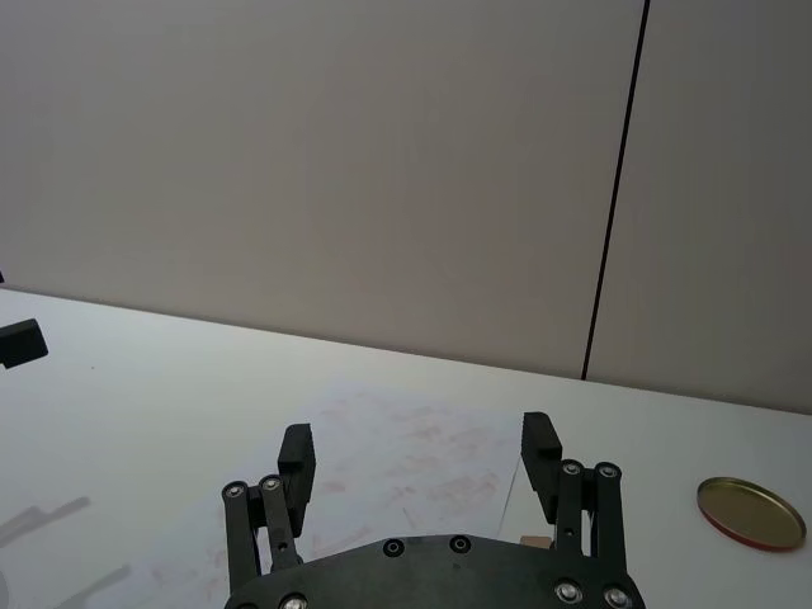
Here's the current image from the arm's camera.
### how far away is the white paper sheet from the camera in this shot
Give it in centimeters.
Approx. 40.2 cm.

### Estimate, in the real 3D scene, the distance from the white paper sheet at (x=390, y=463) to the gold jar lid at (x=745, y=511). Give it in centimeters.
Approx. 26.3 cm.

